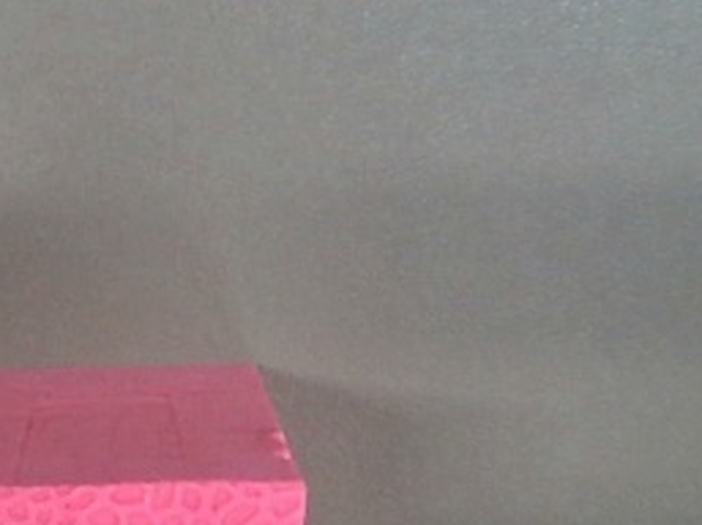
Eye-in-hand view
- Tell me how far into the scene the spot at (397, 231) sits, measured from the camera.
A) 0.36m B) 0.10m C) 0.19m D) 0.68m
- C
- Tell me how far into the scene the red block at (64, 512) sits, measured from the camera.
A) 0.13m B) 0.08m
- A
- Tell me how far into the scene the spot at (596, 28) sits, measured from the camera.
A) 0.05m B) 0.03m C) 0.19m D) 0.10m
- C
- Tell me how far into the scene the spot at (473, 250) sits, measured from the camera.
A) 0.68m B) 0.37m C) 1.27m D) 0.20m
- D
